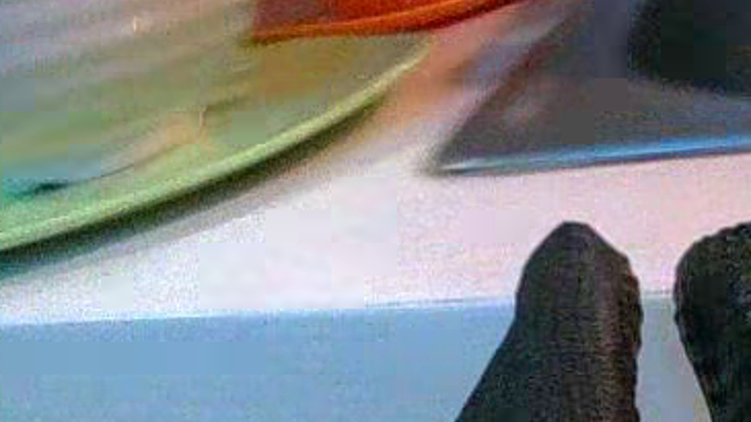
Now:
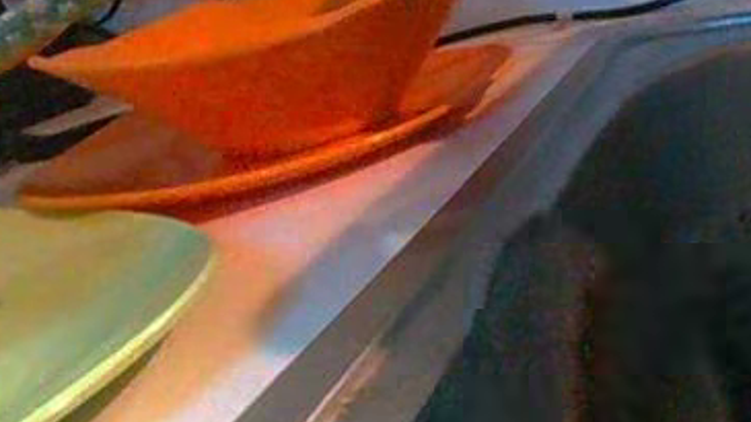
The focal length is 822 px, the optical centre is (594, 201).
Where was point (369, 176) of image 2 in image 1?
[476, 22]
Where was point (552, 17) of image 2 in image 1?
out of view
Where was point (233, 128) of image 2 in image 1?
out of view
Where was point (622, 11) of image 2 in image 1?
out of view
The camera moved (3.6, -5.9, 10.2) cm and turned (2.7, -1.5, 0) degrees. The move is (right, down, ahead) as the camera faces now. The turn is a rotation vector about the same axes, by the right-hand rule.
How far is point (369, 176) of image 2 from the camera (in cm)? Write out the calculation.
Match in image 1: (476, 22)
Lens distortion: small
Without the rotation = (476, 22) rotated by (-2.7, 1.5, 0) degrees = (499, 63)
Disparity in x = 499 - 369 = 130 px
Pixels from centre = 499 - 594 = -95 px
Depth = (focal length × move right - pixels from centre × move ahead) / disparity = (822 × 3.6 - (-95) × 10.2) / 130 = (2959.2 - (-969)) / 130 = 3928.2 / 130 = 30.2 cm
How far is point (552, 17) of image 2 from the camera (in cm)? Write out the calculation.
Match in image 1: out of view, so can't triangulate
Depth by eye ≈ 50.9 cm
